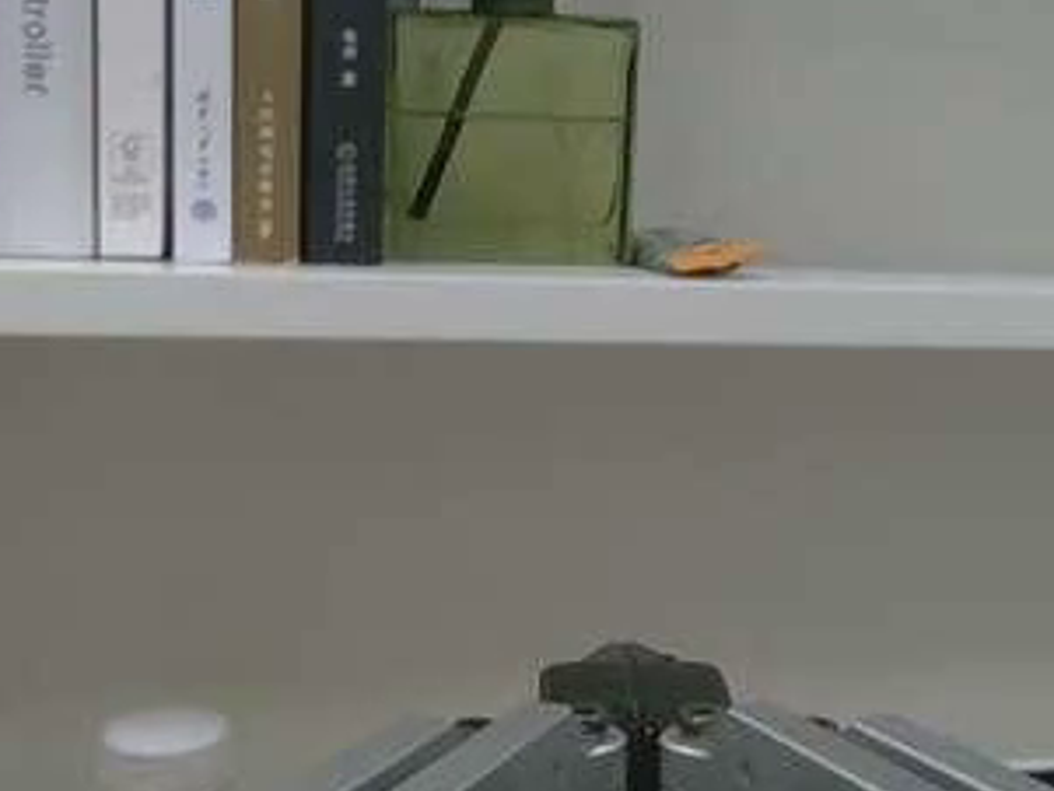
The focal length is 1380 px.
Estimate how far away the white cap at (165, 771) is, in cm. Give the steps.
Actual size: about 3.9 cm
Edge pixels: (99, 771), (229, 771)
Size in pixels = 229 - 99 = 130 px
Distance from the camera = focal length * actual size / size in pixels = 1380 * 3.9 / 130 = 41.4 cm
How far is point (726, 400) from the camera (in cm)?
66.3
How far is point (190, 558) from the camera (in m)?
0.622
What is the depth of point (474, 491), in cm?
64.4
